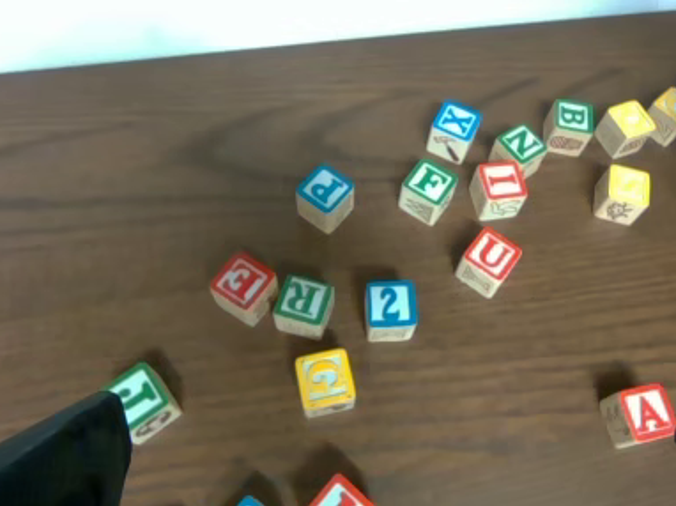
open gripper how much for the yellow block at pixel (326, 379)? Roughly is fine. Answer in a sentence.
Answer:
The breadth of the yellow block at pixel (326, 379) is about 0.03 metres.
Not the length, the width: how wide is the red-edged block at pixel (243, 287)? Roughly is fine. Answer in a sentence.
Answer:
A gripper closing on the red-edged block at pixel (243, 287) needs an opening of about 0.04 metres.
Give the depth of the yellow block at pixel (326, 379) relative to the camera. Roughly is fine. Answer in a sentence.
Answer:
The yellow block at pixel (326, 379) sits 0.33 metres from the camera.
